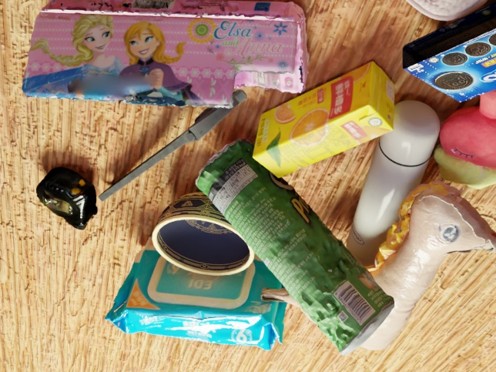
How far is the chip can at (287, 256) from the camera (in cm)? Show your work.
Edge pixels: (214, 156), (373, 332)
True span across the view ≈ 23.0 cm
Span in the image = √((373 - 214)² + (332 - 156)²) = 237 px
Focal length ≈ 710 px
Distance from the camera = focal length × true span / span in the image = 710 × 23.0 / 237 = 68.9 cm
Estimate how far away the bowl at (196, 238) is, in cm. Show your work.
Edge pixels: (175, 200), (237, 273)
True span across the view ≈ 10.7 cm
Span in the image = √((237 - 175)² + (273 - 200)²) = 96 px
Distance from the camera = focal length × true span / span in the image = 710 × 10.7 / 96 = 79.1 cm
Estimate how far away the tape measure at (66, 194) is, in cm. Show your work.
Edge pixels: (44, 177), (96, 214)
True span across the view ≈ 7.1 cm
Span in the image = √((96 - 44)² + (214 - 177)²) = 64 px
Distance from the camera = focal length × true span / span in the image = 710 × 7.1 / 64 = 78.8 cm
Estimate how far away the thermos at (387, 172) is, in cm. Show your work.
Edge pixels: (423, 102), (357, 261)
True span across the view ≈ 17.4 cm
Span in the image = √((423 - 357)² + (261 - 102)²) = 172 px
Distance from the camera = focal length × true span / span in the image = 710 × 17.4 / 172 = 71.8 cm
